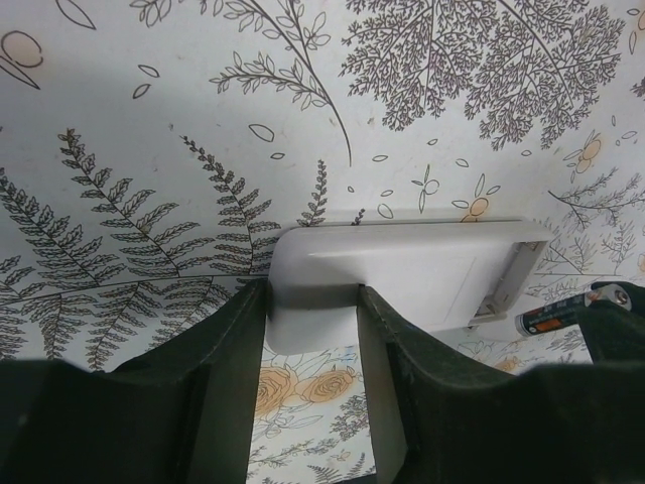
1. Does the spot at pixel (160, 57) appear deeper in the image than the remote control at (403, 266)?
No
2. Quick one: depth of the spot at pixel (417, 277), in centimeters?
Roughly 15.8 cm
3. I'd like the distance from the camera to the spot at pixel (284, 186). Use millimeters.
Roughly 131 mm
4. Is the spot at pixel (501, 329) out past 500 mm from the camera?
No
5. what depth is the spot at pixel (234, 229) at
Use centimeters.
Roughly 13.3 cm
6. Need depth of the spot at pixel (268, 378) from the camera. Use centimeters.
Roughly 18.8 cm
